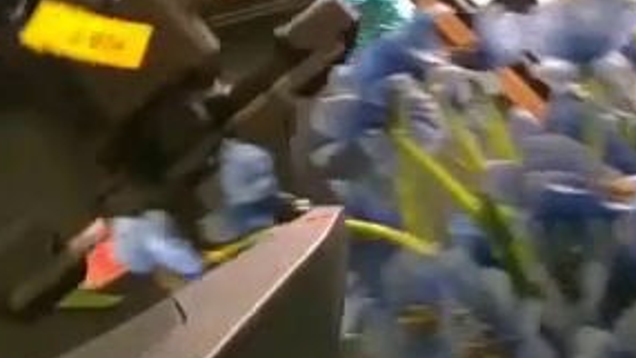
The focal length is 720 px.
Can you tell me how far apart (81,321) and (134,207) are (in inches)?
9.63

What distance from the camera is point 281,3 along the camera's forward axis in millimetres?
757

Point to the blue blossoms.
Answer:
(632, 212)

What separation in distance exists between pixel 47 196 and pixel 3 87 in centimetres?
15.2

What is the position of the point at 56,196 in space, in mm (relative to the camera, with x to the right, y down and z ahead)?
(-195, 12, 608)

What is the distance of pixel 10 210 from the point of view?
0.602 m

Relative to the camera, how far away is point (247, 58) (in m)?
0.721

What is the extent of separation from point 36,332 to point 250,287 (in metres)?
0.472

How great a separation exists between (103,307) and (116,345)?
1.547 feet

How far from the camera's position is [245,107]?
312 millimetres

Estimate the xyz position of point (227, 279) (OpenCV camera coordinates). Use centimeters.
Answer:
(-0.9, 1.1, 8.2)

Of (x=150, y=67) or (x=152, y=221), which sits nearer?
(x=150, y=67)

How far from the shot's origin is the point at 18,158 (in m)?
0.645

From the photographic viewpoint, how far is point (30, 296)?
28.3 cm

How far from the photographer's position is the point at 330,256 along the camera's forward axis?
96mm

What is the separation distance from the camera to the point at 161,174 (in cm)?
30.0
